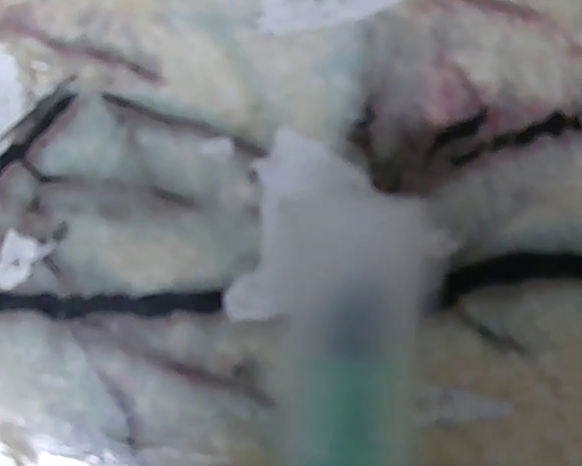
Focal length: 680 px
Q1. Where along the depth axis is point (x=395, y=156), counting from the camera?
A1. 7.2 cm from the camera.

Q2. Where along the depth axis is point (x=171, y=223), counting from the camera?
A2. 7.5 cm from the camera.

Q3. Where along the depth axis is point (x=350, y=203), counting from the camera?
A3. 7.3 cm from the camera.

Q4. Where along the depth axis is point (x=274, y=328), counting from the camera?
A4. 7.5 cm from the camera.

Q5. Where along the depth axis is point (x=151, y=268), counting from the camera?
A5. 7.6 cm from the camera.

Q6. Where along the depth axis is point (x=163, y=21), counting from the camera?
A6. 7.2 cm from the camera.

